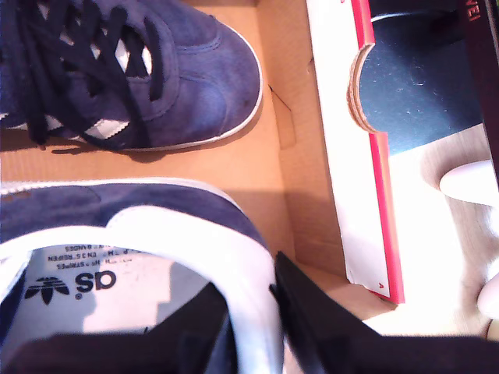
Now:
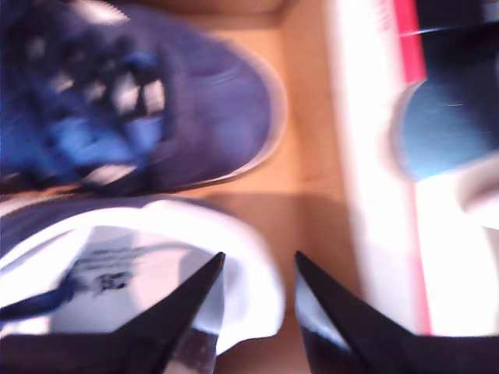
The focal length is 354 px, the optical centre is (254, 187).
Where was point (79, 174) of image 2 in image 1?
[82, 127]
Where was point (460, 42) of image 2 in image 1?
[421, 25]
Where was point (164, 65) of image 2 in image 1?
[154, 33]
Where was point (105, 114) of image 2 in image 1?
[104, 73]
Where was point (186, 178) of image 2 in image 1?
[174, 139]
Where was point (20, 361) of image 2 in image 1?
on the gripper
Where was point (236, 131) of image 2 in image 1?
[219, 96]
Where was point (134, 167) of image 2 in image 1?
[129, 123]
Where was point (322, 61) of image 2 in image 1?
[295, 35]
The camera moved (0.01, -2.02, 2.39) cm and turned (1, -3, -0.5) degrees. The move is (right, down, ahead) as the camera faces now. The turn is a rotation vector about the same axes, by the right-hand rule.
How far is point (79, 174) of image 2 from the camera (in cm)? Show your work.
Match in image 1: (82, 127)
Lens distortion: small
With the camera's turn undone = (82, 127) rotated by (-1, 3, 0.5) degrees = (105, 133)
Disparity in y = 133 - 174 = -41 px
Pixels from centre = 133 - 187 = -54 px
Depth = (focal length × move down - pixels from centre × move ahead) / disparity = (354 × (-2.02) - (-54) × 2.39) / (-41) = (-715.08 - (-129.06)) / (-41) = -586.02 / (-41) = 14.3 cm
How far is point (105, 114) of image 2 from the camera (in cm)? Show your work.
Match in image 1: (104, 73)
Lens distortion: small
With the camera's turn undone = (104, 73) rotated by (-1, 3, 0.5) degrees = (127, 81)
Disparity in y = 81 - 114 = -33 px
Pixels from centre = 81 - 187 = -106 px
Depth = (focal length × move down - pixels from centre × move ahead) / disparity = (354 × (-2.02) - (-106) × 2.39) / (-33) = (-715.08 - (-253.34)) / (-33) = -461.74 / (-33) = 14.0 cm
